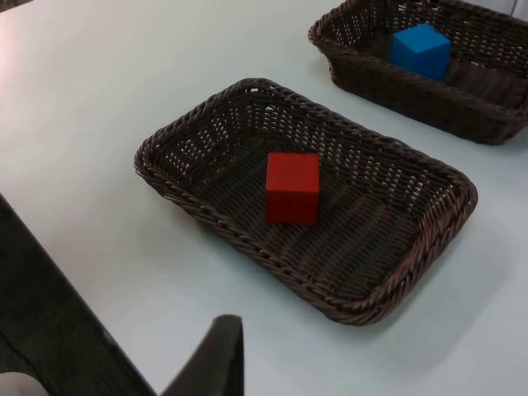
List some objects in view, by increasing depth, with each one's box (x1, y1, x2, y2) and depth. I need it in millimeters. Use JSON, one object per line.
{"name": "red cube", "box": [266, 153, 320, 225], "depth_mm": 462}
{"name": "dark brown wicker basket", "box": [134, 79, 477, 325], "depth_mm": 508}
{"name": "blue cube", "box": [390, 24, 450, 80], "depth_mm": 593}
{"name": "dark brown wicker basket", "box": [309, 0, 528, 144], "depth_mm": 617}

